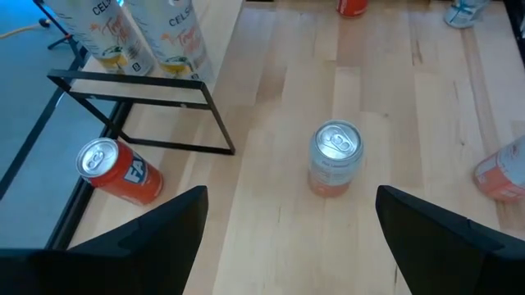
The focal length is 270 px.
> Closer to the TCP: the red can seen at x=500, y=170 or the silver can seen at x=165, y=17?
Options: the silver can | the red can
the silver can
